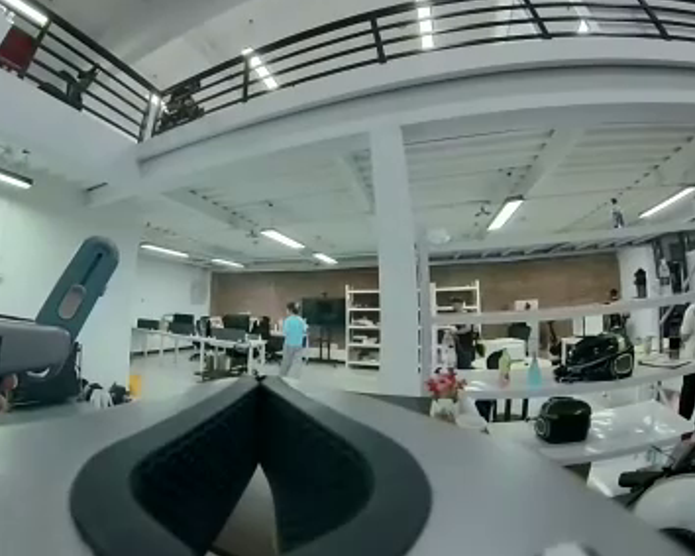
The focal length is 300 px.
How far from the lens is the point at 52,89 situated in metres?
1.446

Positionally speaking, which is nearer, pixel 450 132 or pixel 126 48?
pixel 450 132

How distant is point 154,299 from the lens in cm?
508.7

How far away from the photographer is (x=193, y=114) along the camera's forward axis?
2499 mm

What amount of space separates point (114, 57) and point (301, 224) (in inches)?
138.83

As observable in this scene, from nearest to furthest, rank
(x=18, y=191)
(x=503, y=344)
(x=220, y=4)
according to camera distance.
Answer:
(x=18, y=191) < (x=220, y=4) < (x=503, y=344)

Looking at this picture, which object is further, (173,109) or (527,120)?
(173,109)

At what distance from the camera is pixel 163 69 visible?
4.131 m

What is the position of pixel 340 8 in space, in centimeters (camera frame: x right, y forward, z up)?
(14.5, 370.2, 425.0)

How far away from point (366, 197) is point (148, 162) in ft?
7.501

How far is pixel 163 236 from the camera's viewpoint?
4674 mm

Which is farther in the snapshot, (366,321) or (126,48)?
(366,321)

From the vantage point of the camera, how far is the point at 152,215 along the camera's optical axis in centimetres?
381.6

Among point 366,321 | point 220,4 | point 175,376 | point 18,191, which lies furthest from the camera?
point 366,321

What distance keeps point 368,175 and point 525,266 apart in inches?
179.00

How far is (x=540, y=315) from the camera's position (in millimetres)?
1615

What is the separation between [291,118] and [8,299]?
332.7 centimetres

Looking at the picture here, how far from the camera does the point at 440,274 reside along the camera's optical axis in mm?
6328

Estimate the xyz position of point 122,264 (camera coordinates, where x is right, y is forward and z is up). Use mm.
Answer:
(-3025, 3281, 121)

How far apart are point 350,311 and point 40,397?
5427 millimetres

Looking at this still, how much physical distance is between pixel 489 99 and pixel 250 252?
509.9 centimetres

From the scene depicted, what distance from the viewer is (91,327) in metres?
2.805

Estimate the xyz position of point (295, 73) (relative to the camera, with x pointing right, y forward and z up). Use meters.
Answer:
(-0.399, 2.344, 1.887)
